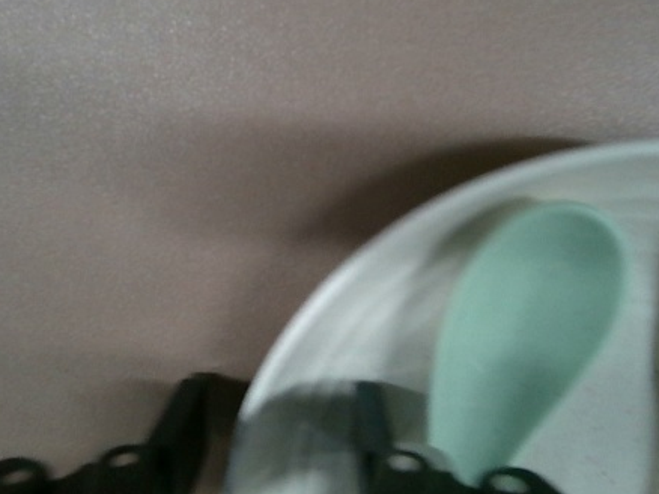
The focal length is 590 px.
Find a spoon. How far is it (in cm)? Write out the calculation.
Pixel: (537, 298)
Opposite edges: (455, 291), (575, 379)
Apparent size = √((575 - 455)² + (379 - 291)²) = 149 px
Actual size ≈ 3.8 cm
Distance from the camera = focal length · actual size / apparent size = 590 · 3.8 / 149 = 15.0 cm
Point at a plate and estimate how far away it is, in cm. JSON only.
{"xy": [611, 446], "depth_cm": 15.1}
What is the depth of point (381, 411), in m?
0.142
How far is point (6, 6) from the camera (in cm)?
13.9
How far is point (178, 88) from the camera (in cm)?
14.2
